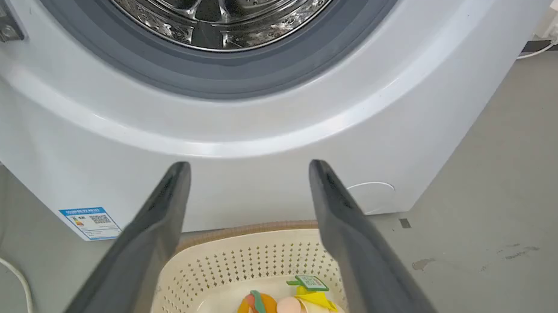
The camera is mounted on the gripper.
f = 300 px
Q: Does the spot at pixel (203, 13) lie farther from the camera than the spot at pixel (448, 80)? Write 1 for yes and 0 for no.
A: 1
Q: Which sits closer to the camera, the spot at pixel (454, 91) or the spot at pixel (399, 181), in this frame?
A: Going with the spot at pixel (454, 91).
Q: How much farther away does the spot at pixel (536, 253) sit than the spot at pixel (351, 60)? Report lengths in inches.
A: 9.3 inches behind.
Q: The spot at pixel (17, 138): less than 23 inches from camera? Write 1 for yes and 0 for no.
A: 1
